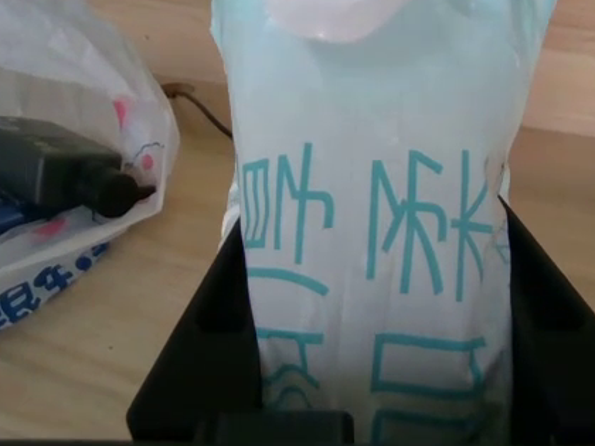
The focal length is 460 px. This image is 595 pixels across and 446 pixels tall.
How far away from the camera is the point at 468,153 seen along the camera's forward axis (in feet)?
0.239

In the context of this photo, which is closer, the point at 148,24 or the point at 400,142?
the point at 400,142

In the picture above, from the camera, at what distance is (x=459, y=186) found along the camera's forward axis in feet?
0.239

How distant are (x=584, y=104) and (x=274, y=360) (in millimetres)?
440

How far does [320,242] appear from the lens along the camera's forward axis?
7.6cm

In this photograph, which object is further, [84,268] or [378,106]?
[84,268]

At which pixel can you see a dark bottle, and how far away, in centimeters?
(30, 153), 30.6 centimeters

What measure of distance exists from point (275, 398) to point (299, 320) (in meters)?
0.015

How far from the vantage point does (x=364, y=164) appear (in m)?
0.074

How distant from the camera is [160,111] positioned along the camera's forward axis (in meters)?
0.299

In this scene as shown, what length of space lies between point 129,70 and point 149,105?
0.023 metres

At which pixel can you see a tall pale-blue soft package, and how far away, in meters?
[377,169], 0.074 meters

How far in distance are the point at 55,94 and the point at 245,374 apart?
0.369m

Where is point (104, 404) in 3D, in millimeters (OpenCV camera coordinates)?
(-87, 83, 222)

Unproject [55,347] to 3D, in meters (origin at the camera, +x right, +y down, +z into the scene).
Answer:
(-0.121, 0.063, 0.248)

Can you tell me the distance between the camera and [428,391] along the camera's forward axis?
0.250 feet

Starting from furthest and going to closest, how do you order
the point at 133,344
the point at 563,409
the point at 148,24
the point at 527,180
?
the point at 148,24 > the point at 527,180 > the point at 133,344 > the point at 563,409

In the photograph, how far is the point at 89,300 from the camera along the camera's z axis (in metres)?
0.274

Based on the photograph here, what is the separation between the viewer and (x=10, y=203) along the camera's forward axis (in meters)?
0.317
